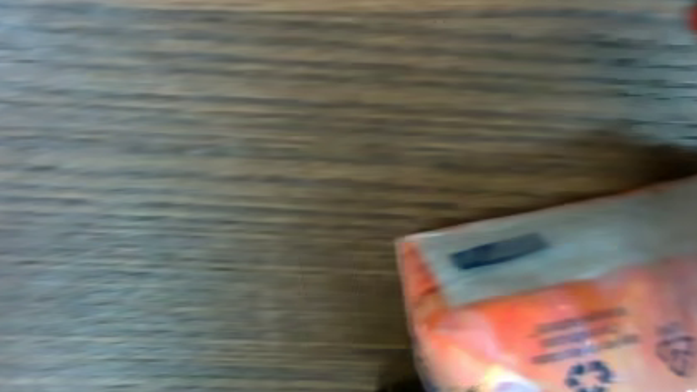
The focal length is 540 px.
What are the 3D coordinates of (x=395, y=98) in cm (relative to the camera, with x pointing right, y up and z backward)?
(0.7, 1.3, -7.4)

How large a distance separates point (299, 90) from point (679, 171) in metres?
0.058

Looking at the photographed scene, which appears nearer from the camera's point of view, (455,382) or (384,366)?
(455,382)

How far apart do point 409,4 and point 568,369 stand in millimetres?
50

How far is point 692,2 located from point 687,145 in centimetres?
2.0

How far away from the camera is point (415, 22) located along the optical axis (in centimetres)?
7.1

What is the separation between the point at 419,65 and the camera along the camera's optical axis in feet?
0.239

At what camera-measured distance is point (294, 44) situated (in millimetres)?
72

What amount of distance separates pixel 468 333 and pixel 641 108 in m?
0.042

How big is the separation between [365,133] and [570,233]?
3.2 cm

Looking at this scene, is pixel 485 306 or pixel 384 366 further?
pixel 384 366

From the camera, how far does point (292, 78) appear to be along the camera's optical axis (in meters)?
0.074

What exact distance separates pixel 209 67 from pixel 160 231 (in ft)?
0.084

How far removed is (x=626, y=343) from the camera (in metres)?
0.061

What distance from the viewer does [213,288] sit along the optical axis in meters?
0.085

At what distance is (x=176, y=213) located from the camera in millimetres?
81

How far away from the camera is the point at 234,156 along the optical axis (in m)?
0.078

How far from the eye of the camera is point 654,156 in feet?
0.252

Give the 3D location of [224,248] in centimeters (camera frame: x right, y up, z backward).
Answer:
(-1.8, -0.8, -8.3)

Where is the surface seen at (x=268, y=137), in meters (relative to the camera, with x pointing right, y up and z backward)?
(-0.011, 0.008, -0.077)
